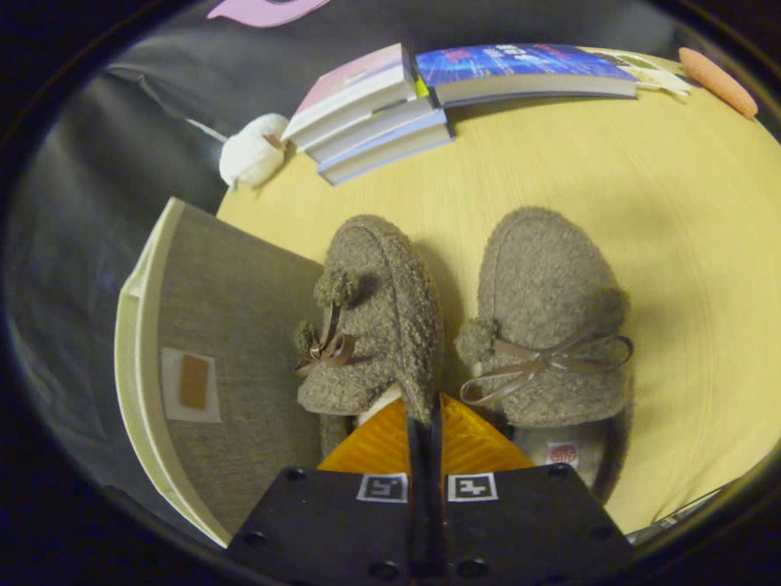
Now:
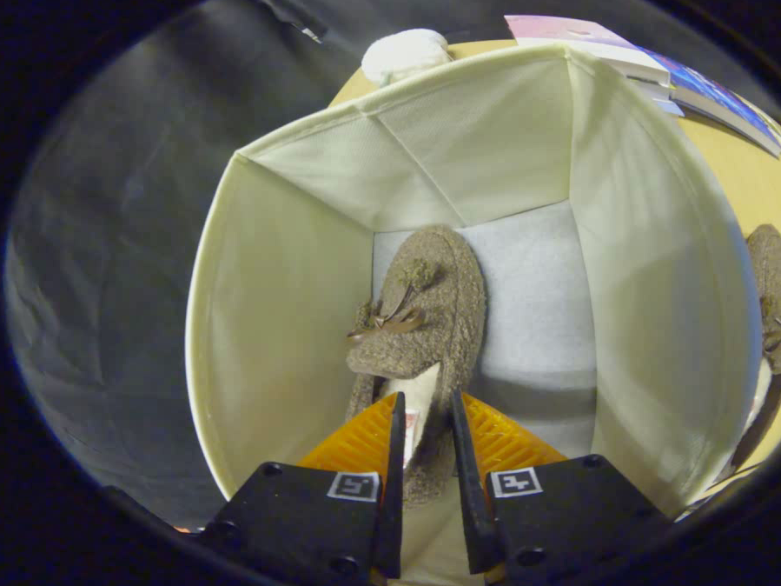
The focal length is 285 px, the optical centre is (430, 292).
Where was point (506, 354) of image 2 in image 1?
hidden
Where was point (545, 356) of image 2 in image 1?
hidden
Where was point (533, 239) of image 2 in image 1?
hidden
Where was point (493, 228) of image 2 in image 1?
hidden
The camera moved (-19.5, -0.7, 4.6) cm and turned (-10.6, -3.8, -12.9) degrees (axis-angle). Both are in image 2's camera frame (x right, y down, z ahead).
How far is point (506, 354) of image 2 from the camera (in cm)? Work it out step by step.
Match in image 1: hidden, so can't triangulate
Depth: about 19.4 cm
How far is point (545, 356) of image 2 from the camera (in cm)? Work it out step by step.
Match in image 1: hidden, so can't triangulate
Depth: about 18.3 cm
